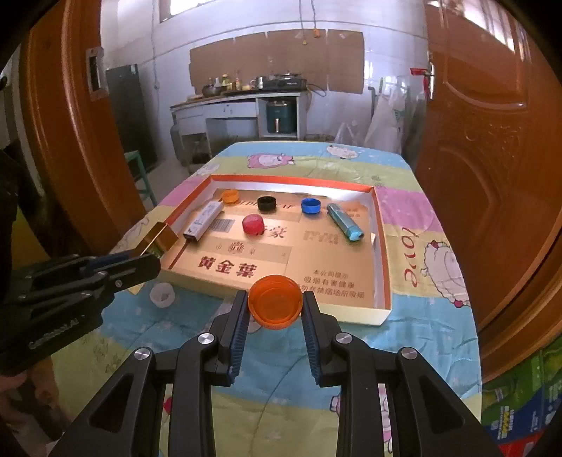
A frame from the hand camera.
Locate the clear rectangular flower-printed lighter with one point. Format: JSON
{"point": null}

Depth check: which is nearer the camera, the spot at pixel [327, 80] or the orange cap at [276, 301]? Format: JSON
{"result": "orange cap at [276, 301]"}

